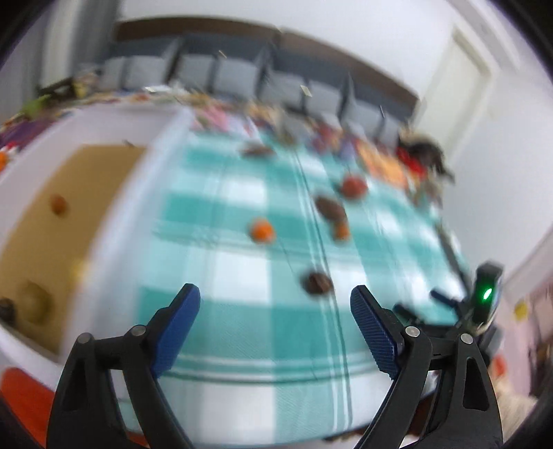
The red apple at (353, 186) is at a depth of 45.2 centimetres.
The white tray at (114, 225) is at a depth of 14.0 centimetres.
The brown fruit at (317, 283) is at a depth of 27.0 centimetres.
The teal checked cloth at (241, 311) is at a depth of 23.0 centimetres.
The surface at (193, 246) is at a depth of 27.0 centimetres.
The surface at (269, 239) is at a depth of 31.0 centimetres.
